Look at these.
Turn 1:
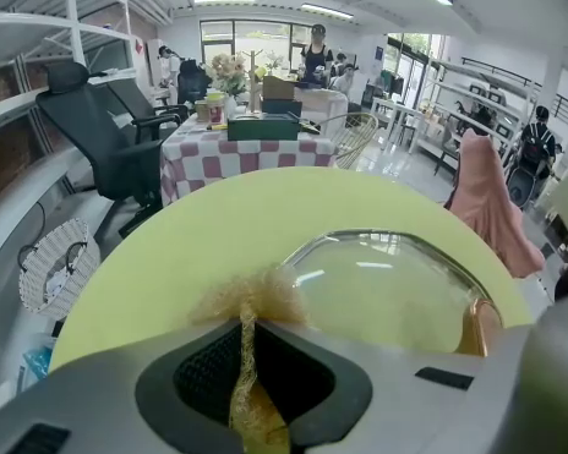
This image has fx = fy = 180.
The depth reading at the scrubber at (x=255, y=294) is 10.5 centimeters.
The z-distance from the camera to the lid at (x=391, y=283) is 17.9 centimeters.
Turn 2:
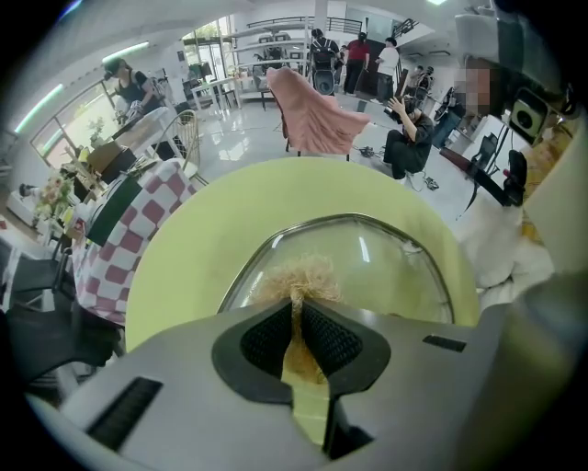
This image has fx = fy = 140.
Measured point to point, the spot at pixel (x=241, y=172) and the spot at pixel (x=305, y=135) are 92.3 centimeters apart.
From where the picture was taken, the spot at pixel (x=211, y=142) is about 176.8 centimeters away.
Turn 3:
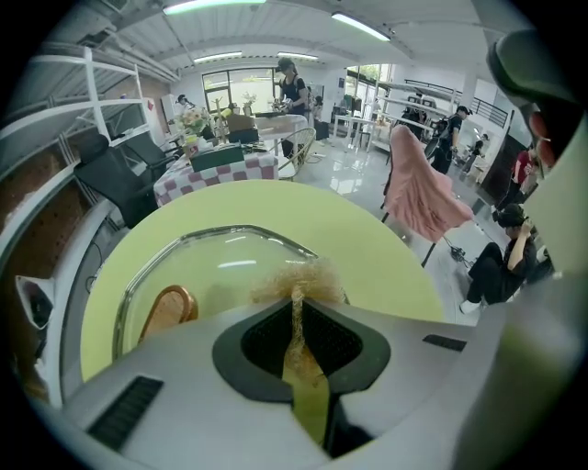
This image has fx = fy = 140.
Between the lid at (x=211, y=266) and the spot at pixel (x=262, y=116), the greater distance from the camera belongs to the spot at pixel (x=262, y=116).
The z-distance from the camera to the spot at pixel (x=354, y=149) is 316.2 centimeters.
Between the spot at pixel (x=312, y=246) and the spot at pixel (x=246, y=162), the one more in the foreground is the spot at pixel (x=312, y=246).
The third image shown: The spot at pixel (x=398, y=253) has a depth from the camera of 18.5 centimeters.
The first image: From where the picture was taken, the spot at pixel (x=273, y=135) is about 61.1 centimeters away.
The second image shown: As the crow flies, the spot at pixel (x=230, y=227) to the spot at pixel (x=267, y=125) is 259.0 centimeters.
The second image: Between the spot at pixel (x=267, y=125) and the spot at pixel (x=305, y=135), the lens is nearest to the spot at pixel (x=305, y=135).
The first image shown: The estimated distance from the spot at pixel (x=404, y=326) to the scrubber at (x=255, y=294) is 14.4 centimeters.
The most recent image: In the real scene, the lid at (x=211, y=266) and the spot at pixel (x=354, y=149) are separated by 405.3 centimeters, point to point.
